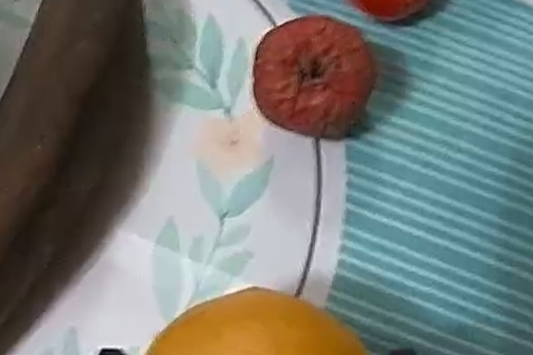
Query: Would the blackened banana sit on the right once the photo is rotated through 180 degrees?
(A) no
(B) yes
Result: B
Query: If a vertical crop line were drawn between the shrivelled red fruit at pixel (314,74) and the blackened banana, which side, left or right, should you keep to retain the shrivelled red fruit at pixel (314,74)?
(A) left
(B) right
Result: B
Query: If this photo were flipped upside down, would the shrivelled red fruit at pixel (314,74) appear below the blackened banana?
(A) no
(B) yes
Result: B
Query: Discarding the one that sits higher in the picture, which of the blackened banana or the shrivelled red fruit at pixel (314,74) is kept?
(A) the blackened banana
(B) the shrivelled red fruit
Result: A
